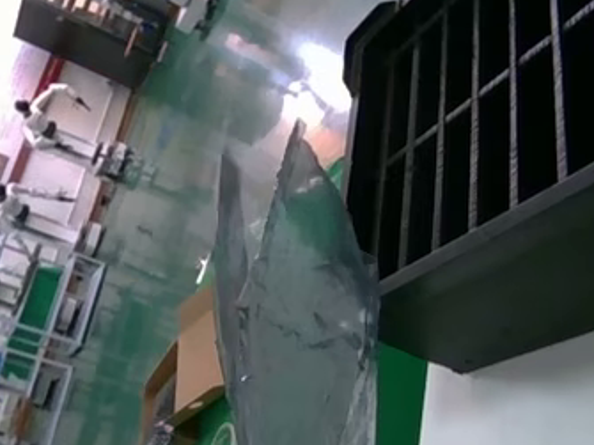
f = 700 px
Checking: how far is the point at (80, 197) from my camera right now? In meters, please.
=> 7.866 m
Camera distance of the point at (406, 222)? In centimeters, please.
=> 57.4 cm
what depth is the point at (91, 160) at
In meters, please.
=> 7.797 m
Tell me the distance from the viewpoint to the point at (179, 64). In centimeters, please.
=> 730.7 cm
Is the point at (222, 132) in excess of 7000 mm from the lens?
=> no
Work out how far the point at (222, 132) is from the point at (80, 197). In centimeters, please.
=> 351.6 cm
